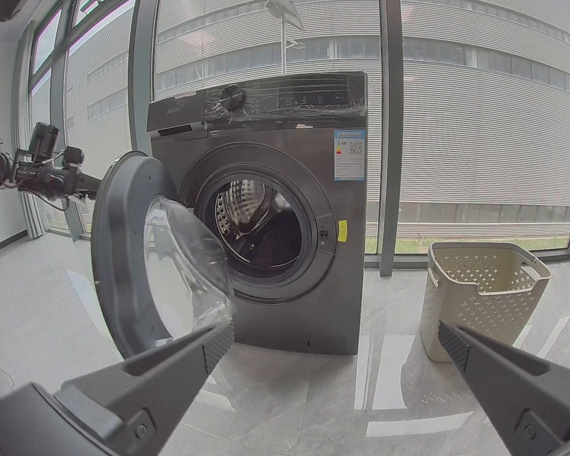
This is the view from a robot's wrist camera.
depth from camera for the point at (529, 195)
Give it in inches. 30.0 in
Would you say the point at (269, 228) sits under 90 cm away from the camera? yes
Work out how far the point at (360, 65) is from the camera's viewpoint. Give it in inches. 33.9 in
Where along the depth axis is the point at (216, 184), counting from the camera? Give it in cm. 56.2 cm
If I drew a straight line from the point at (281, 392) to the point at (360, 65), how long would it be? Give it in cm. 137.3 cm
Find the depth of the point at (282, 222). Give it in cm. 62.1 cm
